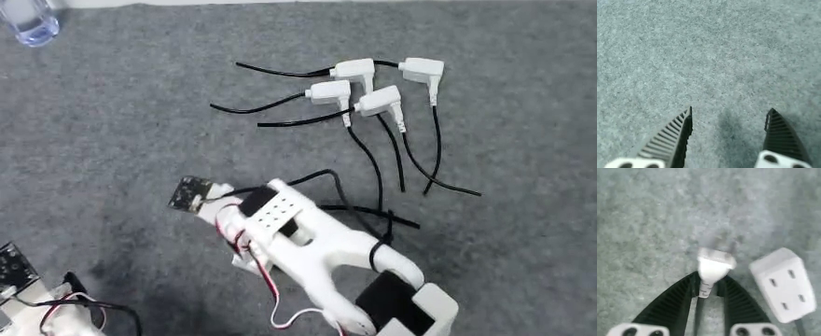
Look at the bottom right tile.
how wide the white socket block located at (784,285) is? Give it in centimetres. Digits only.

3.1

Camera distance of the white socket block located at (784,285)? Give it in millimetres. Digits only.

101

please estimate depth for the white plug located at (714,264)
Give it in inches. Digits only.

4.1

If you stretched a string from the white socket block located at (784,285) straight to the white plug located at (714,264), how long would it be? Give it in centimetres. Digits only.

4.6

